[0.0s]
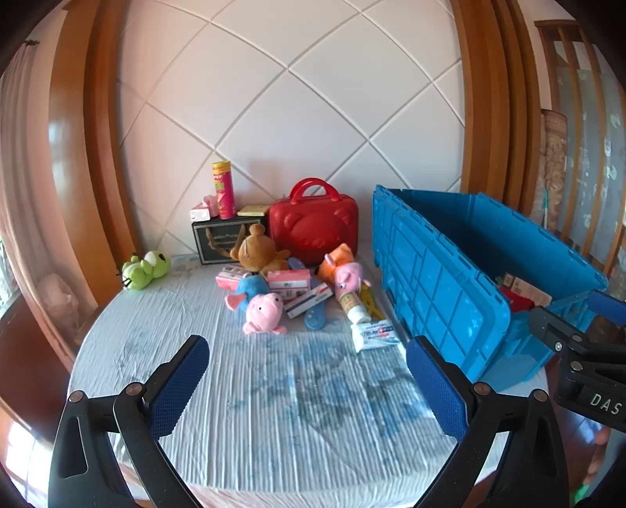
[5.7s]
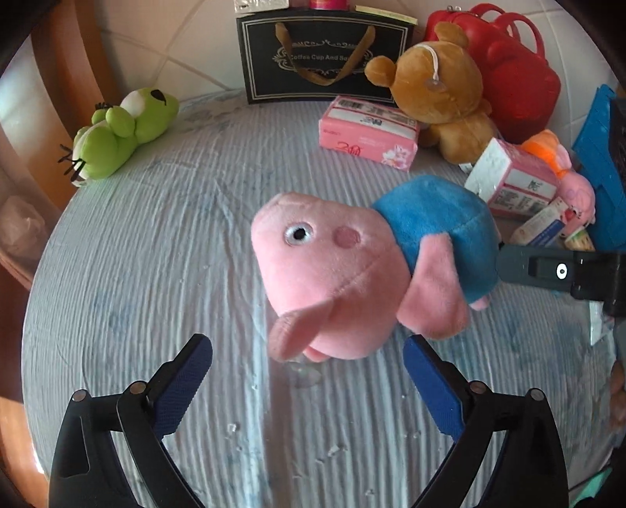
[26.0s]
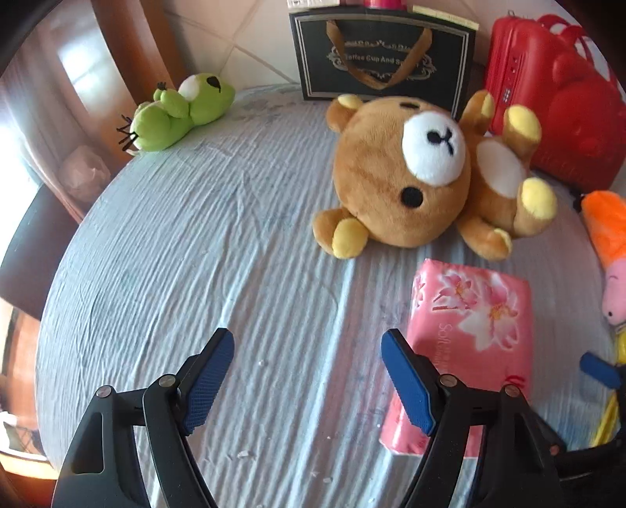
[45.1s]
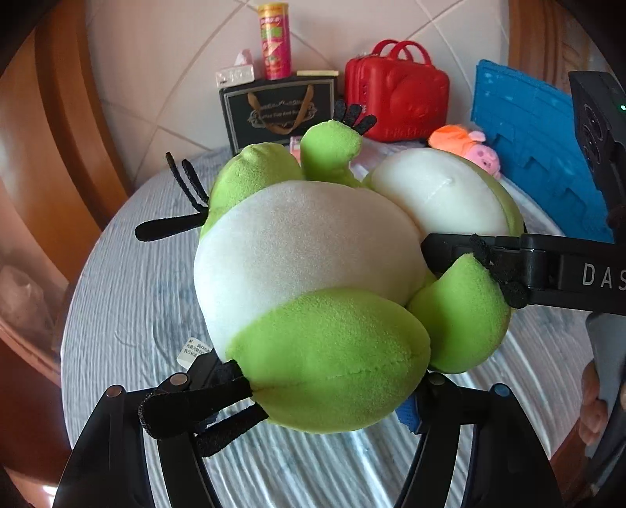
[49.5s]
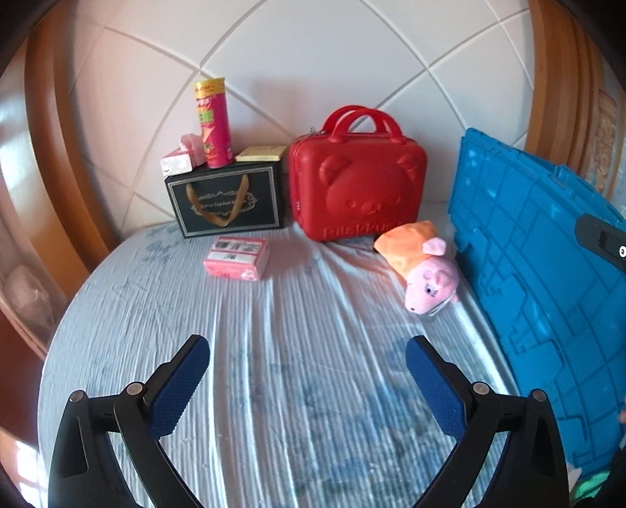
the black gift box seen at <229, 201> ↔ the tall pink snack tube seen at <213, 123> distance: 0.186 metres
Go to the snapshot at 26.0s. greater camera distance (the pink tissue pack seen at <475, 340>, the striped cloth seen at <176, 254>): The striped cloth
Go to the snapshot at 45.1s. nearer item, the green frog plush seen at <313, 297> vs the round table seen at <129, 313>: The green frog plush
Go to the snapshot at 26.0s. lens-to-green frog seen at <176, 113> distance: 0.296 metres
